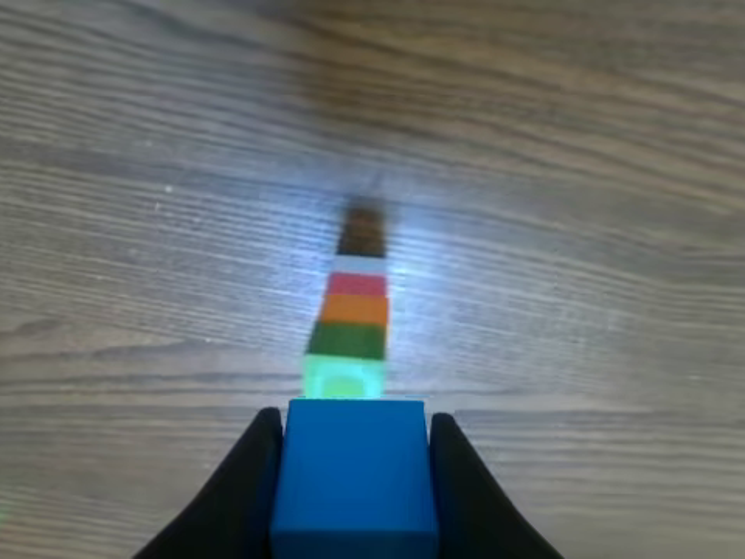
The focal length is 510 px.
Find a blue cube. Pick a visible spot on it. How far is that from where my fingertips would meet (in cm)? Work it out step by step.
Where the fingertips would meet: pixel (354, 441), depth ≈ 9.9 cm
Blue cube: pixel (353, 506), depth ≈ 7.2 cm
Forward = object depth − fingertip depth = 7.2 − 9.9 = -2.7 cm
Right of the fingertips ≈ 0.0 cm
Down from the fingertips ≈ 0.1 cm
Distance = √(forward² + right² + down²) = √((-2.7)² + 0.0² + 0.1²) = 2.7 cm
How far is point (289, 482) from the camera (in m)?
0.076
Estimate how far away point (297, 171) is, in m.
0.241
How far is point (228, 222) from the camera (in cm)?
25.1
